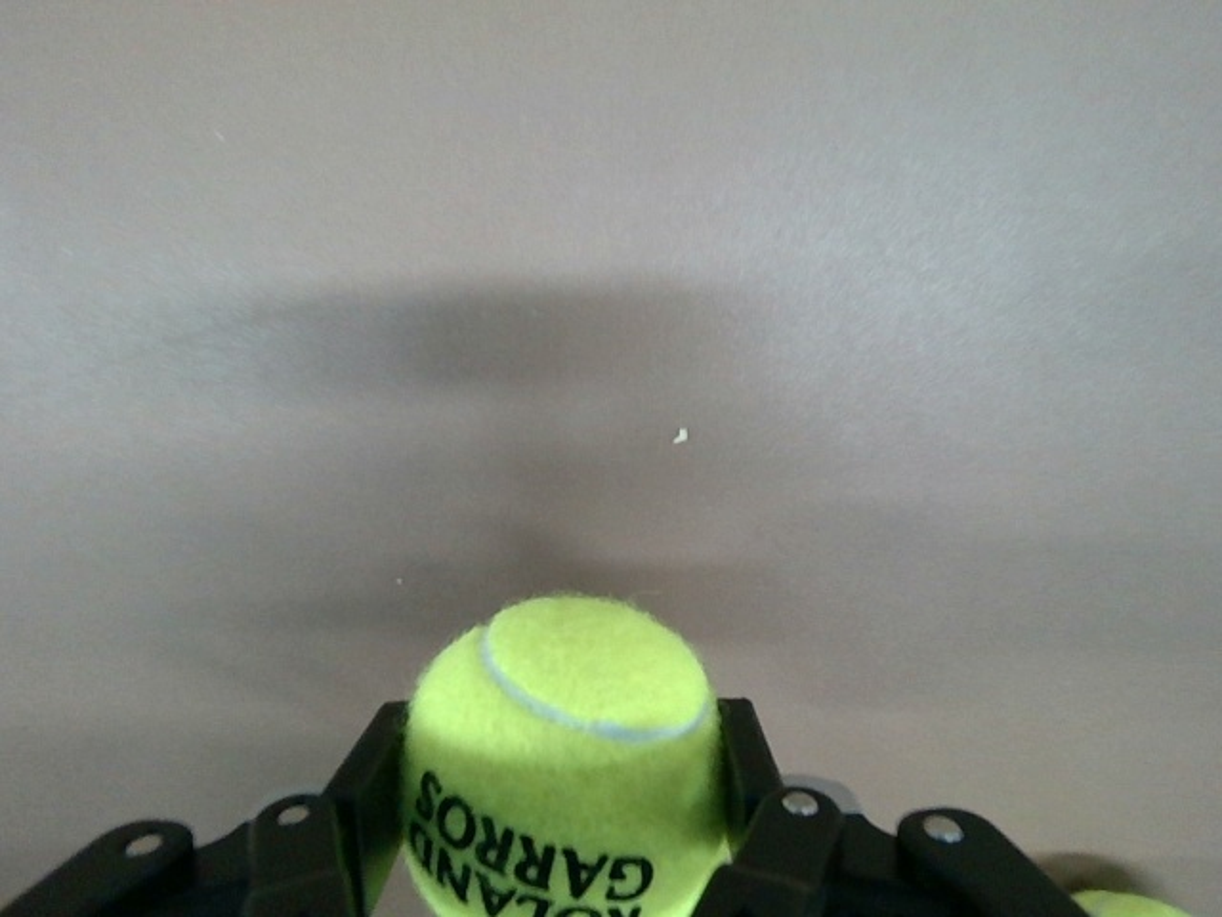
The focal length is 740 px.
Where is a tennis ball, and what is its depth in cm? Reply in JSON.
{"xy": [562, 740], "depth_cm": 12.1}
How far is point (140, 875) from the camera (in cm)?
9.7
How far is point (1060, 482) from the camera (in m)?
0.22
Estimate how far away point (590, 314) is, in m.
0.23
